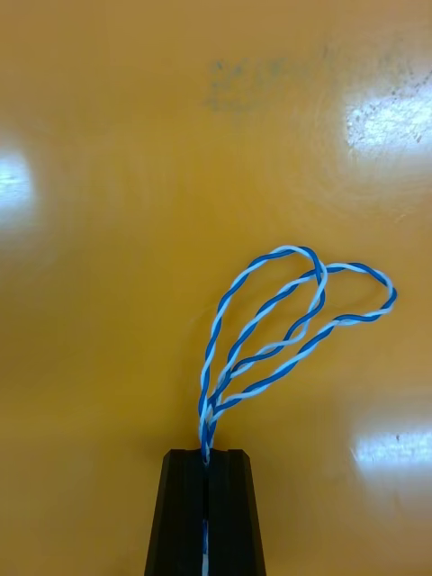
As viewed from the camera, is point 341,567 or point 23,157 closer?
point 23,157

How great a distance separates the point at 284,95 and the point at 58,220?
6.8 centimetres

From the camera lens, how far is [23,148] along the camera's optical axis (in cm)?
9.3

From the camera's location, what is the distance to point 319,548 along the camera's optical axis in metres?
0.125

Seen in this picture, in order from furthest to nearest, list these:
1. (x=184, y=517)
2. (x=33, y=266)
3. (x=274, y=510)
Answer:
1. (x=274, y=510)
2. (x=33, y=266)
3. (x=184, y=517)

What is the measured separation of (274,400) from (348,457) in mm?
33

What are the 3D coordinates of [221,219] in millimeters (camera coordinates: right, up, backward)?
(4, 19, -97)

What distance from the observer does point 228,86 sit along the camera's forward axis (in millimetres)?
89

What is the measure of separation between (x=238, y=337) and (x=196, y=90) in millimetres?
67

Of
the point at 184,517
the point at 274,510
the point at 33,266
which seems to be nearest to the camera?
the point at 184,517

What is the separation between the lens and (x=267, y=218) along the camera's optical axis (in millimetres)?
97

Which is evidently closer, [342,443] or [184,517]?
[184,517]

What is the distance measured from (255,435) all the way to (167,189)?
8.0cm

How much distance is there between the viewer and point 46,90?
0.090m

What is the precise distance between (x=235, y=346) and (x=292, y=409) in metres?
0.029

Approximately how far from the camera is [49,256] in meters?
0.100

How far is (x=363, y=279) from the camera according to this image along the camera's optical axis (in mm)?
100

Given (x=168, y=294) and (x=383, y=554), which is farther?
(x=383, y=554)

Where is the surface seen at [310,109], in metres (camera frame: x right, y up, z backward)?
(0.026, 0.045, -0.090)

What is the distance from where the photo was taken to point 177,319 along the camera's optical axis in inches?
4.10

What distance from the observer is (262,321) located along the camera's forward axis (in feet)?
0.340

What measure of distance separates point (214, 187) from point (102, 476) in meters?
0.101

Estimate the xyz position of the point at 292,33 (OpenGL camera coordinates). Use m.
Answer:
(0.020, 0.062, -0.086)
